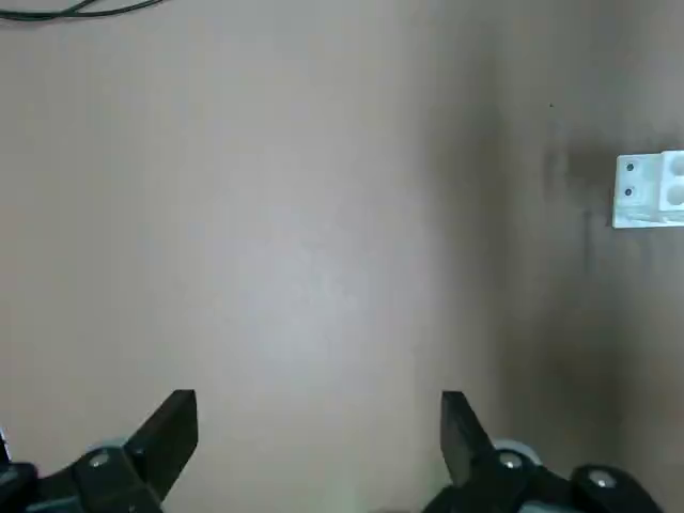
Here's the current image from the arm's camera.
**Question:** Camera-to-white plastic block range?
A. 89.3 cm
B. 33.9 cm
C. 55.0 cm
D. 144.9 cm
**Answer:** C. 55.0 cm

